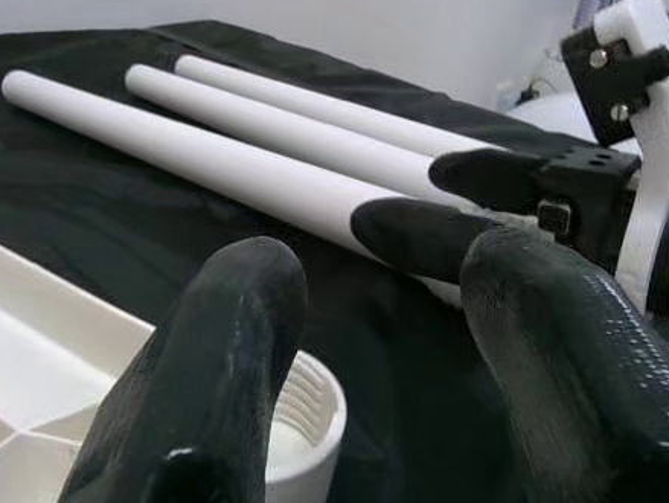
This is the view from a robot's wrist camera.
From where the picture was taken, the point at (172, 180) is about 14.9 inches away.
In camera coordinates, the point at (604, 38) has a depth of 8.0 inches.
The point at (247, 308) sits 2.9 inches from the camera.
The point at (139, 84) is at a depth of 19.0 inches.
